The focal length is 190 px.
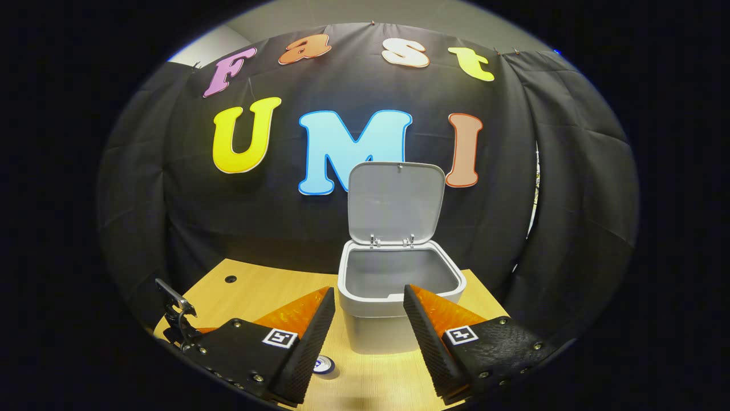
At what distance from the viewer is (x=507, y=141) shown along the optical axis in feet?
1.67

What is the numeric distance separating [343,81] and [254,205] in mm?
566

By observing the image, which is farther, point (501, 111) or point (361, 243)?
point (501, 111)

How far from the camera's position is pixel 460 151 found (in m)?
0.53

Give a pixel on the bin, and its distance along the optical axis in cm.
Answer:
(393,302), 21.2 cm

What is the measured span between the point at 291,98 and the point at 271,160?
246 mm

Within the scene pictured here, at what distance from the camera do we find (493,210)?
592 millimetres

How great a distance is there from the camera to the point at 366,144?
50.7 cm

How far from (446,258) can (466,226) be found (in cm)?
38.2

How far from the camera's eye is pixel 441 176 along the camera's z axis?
325mm

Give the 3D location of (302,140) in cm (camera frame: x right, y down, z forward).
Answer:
(-19.7, -24.5, 49.9)

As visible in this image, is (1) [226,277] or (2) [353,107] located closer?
(2) [353,107]

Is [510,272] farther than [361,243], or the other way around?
[510,272]

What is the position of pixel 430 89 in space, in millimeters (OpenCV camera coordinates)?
(217, -464, 458)

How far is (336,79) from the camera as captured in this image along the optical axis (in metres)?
0.44

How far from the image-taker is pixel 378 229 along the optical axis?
378 millimetres

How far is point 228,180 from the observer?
515 millimetres

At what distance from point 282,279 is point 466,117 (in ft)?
3.10
